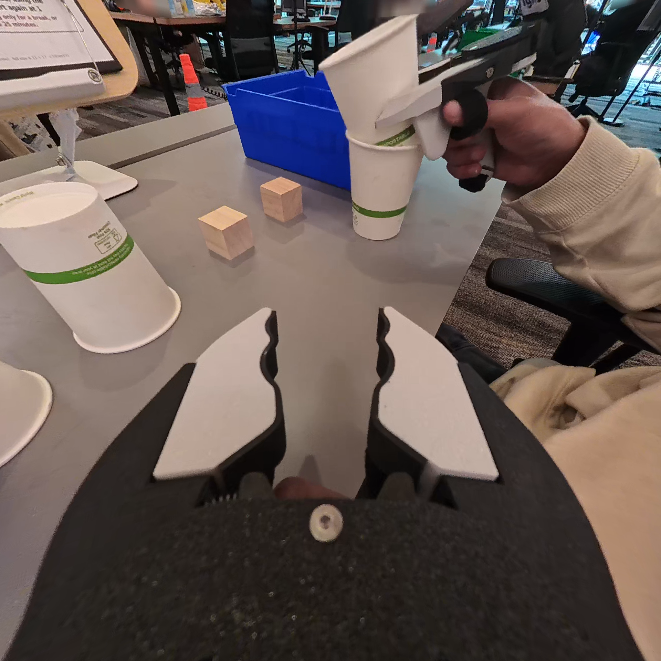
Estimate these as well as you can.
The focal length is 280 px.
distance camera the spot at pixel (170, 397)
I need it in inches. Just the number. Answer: 3.1
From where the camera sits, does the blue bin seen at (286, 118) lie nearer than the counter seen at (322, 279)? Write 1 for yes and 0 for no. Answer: 0
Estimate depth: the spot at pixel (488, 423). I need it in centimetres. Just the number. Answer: 7.1
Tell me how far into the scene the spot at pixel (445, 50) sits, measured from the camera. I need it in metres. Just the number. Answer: 1.621
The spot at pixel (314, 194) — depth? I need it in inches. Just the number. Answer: 17.1
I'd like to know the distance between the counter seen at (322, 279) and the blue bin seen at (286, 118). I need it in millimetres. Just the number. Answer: 286
